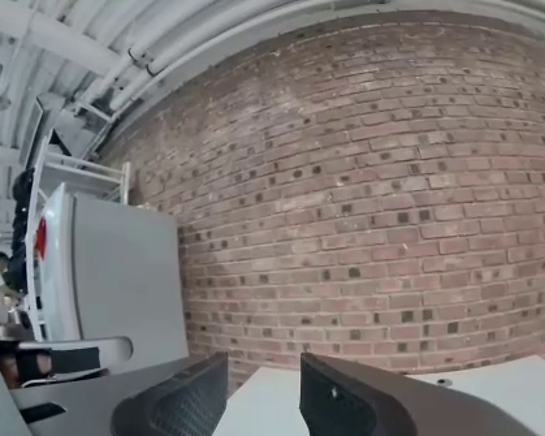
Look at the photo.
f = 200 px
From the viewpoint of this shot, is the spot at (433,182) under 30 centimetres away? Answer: no
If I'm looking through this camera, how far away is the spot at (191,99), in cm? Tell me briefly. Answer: The spot at (191,99) lies at roughly 117.6 centimetres from the camera.
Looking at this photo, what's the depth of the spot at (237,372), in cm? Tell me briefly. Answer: Seen from the camera, the spot at (237,372) lies at a depth of 73.5 centimetres.
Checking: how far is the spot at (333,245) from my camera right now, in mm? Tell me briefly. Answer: Looking through the camera, the spot at (333,245) is about 706 millimetres away.
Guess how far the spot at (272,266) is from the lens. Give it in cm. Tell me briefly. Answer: The spot at (272,266) is at a depth of 77.6 centimetres.
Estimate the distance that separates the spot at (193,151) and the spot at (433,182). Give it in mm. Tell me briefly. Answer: The spot at (193,151) and the spot at (433,182) are 1136 millimetres apart.
